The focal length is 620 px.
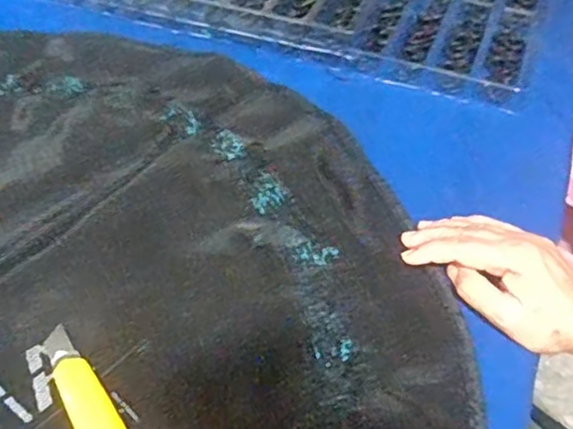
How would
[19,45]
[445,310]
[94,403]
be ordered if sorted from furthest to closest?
[19,45], [445,310], [94,403]

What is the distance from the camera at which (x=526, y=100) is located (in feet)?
2.262

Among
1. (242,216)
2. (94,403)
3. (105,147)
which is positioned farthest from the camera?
(105,147)

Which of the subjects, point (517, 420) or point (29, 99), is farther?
point (29, 99)

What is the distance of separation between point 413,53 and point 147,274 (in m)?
0.417

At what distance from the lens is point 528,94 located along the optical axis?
69.2 cm

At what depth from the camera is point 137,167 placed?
2.059 feet

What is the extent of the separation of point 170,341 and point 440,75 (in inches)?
16.86

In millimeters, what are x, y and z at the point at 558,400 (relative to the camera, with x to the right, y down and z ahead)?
(523, 355, 1233)

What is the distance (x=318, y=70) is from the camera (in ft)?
2.392

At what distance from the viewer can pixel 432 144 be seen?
0.704 metres

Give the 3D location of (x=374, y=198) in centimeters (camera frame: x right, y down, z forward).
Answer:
(8.4, -1.7, 60.0)

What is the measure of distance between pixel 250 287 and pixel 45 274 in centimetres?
18.1

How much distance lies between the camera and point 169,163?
2.025ft

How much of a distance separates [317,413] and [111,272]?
0.209 meters

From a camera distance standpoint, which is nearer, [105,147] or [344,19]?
[105,147]

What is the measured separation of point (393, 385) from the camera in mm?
474

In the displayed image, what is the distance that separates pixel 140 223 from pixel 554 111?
46.3 centimetres

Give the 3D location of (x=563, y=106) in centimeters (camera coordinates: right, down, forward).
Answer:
(30.8, -12.1, 68.6)

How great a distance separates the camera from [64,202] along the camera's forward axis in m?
0.612

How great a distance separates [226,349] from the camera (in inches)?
19.32

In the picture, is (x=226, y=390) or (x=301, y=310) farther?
(x=301, y=310)

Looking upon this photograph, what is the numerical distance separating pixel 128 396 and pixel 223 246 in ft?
0.492
